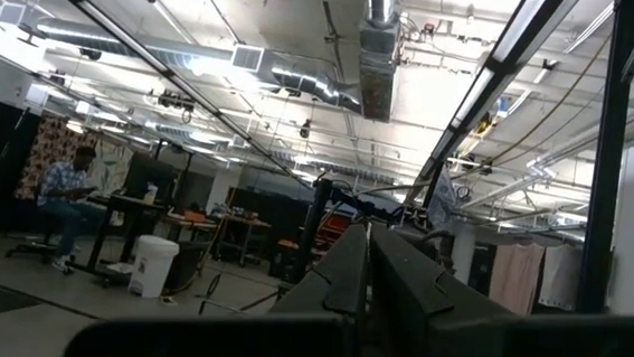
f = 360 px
Query: For this image, determine the depth of the point at (362, 229). I need it in cm.
Result: Approx. 10 cm
Query: The point at (170, 110) or the point at (501, 19), farther from camera?
Result: The point at (170, 110)
Query: Quick one: depth of the point at (93, 111) in cm?
Result: Approx. 559 cm
Query: Which is closer to the camera if you compare the point at (26, 57) and the point at (151, 59)?
Result: The point at (151, 59)
